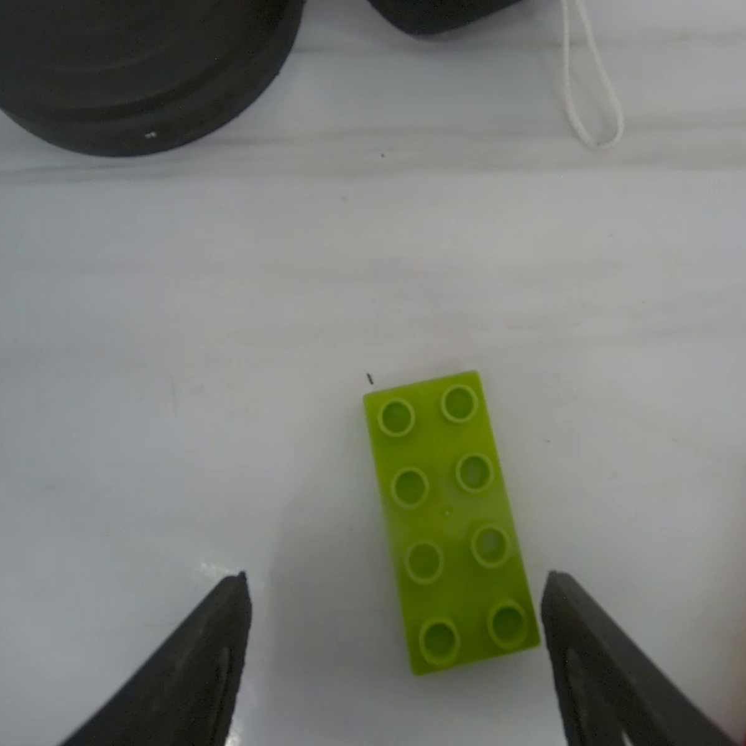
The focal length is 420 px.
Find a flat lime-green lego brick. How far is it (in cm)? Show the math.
Pixel: (449, 523)
Endpoints: (388, 535), (511, 509)
Span in the image = √((511 - 388)² + (535 - 509)²) = 126 px
True span ≈ 3.1 cm
Distance = focal length · true span / span in the image = 420 · 3.1 / 126 = 10.3 cm
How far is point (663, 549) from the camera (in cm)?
11.0
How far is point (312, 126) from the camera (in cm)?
13.5
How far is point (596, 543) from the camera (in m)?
0.111
